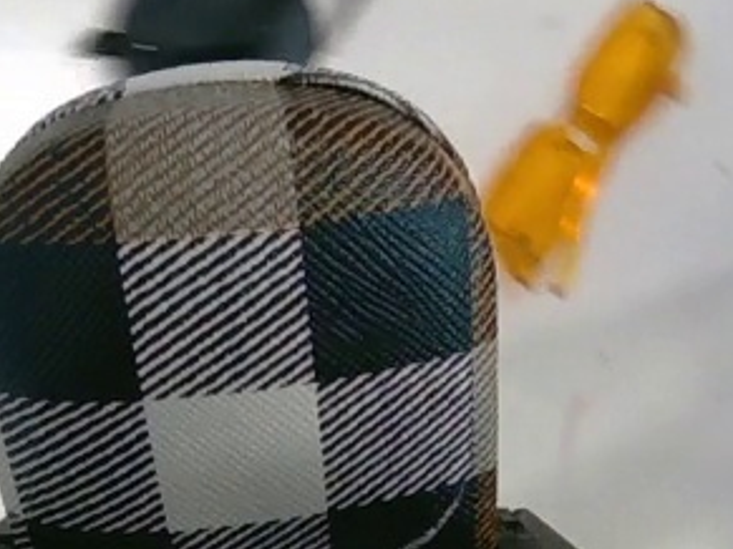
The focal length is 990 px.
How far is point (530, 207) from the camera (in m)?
0.391
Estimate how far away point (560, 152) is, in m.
0.405
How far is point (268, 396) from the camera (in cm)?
10.6
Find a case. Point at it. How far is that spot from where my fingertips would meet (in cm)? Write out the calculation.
Where the fingertips would meet: pixel (281, 529), depth ≈ 14.9 cm
Case: pixel (245, 416), depth ≈ 10.7 cm
Ahead = object depth - fingertip depth = 10.7 - 14.9 = -4.2 cm
Right of the fingertips ≈ -0.2 cm
Down from the fingertips ≈ -1.7 cm
Straight-line distance = sqrt(ahead^2 + right^2 + down^2) = sqrt((-4.2)^2 + (-0.2)^2 + (-1.7)^2) = 4.5 cm
